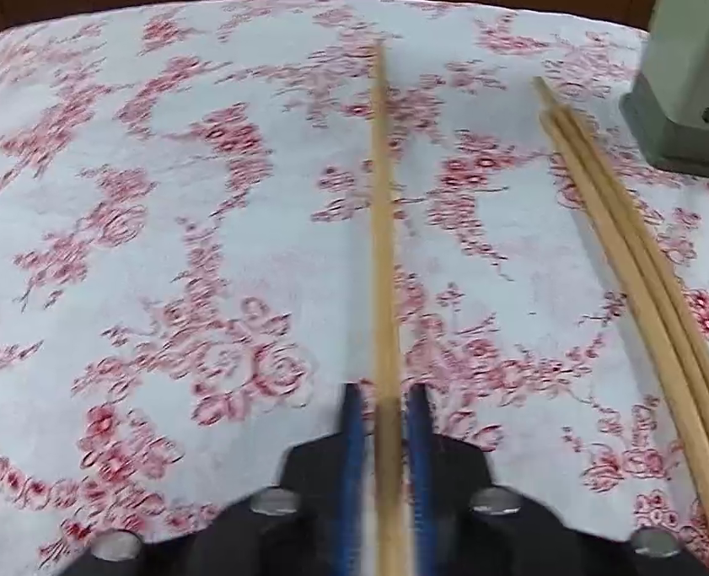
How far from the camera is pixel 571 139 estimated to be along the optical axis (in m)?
0.20

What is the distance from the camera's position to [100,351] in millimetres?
141

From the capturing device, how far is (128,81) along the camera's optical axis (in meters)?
0.23

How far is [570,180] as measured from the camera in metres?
0.18

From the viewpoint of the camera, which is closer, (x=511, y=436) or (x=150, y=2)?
(x=511, y=436)

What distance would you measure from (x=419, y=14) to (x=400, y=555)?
26.8cm

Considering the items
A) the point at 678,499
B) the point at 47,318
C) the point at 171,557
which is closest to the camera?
the point at 171,557

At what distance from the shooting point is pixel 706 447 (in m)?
0.11

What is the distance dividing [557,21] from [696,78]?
0.457 ft

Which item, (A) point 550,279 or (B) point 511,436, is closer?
(B) point 511,436

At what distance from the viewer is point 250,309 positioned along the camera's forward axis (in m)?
0.15

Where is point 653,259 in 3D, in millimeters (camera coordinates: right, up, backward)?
(102, 9, -157)

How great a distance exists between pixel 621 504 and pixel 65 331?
167 millimetres

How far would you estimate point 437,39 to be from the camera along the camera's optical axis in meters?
0.25

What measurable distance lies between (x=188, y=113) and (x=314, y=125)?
59 mm

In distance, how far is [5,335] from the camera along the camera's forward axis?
0.470 feet

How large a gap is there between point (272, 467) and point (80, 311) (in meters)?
0.08

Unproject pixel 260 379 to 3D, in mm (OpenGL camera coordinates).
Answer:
(-25, -24, -137)

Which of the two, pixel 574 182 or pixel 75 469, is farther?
pixel 574 182

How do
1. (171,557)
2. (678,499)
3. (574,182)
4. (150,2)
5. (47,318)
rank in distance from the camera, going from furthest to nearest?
(150,2)
(574,182)
(47,318)
(678,499)
(171,557)

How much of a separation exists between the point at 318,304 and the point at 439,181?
6.8 centimetres

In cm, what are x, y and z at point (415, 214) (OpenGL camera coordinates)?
(2.0, 2.5, -17.4)

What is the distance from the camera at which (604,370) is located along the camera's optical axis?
13.6 cm
